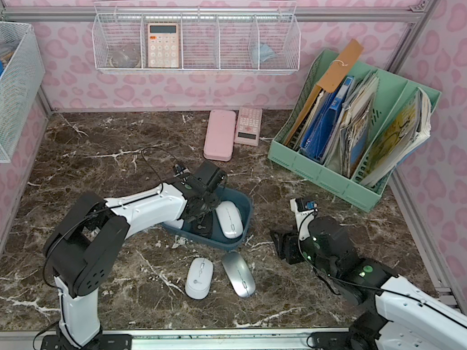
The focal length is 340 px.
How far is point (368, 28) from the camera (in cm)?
103.3
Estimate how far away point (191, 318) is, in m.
0.797
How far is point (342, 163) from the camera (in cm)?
93.6
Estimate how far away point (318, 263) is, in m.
0.688
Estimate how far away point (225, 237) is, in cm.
91.4
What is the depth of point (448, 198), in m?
0.923
